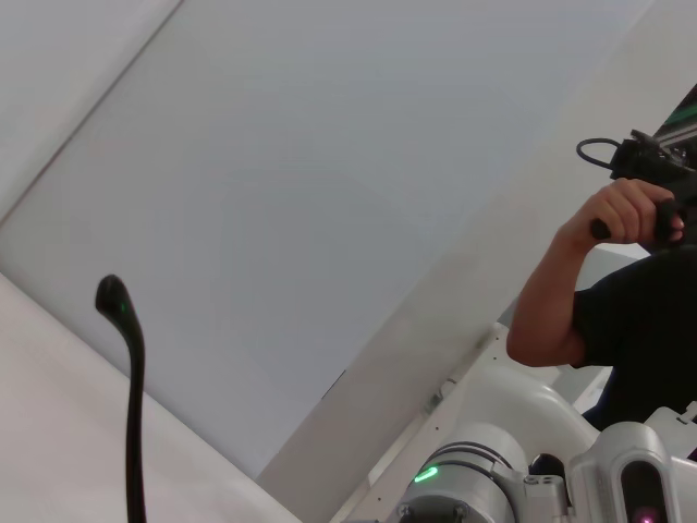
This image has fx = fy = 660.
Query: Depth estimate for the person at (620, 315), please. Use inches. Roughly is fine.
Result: 36 inches
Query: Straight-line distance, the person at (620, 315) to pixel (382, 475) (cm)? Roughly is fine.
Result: 67 centimetres
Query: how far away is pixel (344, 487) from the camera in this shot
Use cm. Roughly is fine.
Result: 140 centimetres
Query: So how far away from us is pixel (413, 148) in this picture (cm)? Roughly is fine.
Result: 67 centimetres
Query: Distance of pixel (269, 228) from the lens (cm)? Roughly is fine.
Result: 68 centimetres
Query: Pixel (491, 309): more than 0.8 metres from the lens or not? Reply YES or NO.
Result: YES
